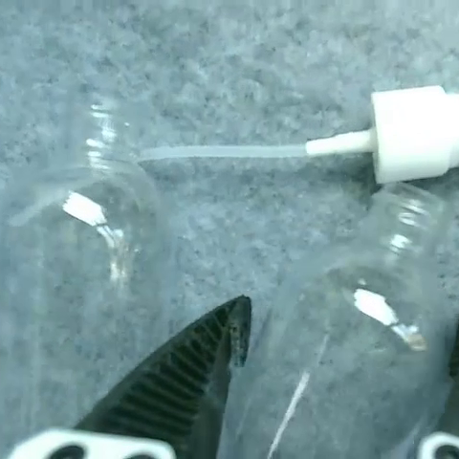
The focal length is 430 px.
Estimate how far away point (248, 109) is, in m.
0.124
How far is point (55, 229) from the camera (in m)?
0.131
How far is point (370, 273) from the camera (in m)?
0.120
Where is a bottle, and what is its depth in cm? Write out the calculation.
Location: (345, 375)
Edges: (270, 316), (453, 336)
Size in the image = √((453 - 270)² + (336 - 316)²) = 184 px
True size ≈ 5.1 cm
Depth = focal length · true size / size in the image = 430 · 5.1 / 184 = 11.9 cm
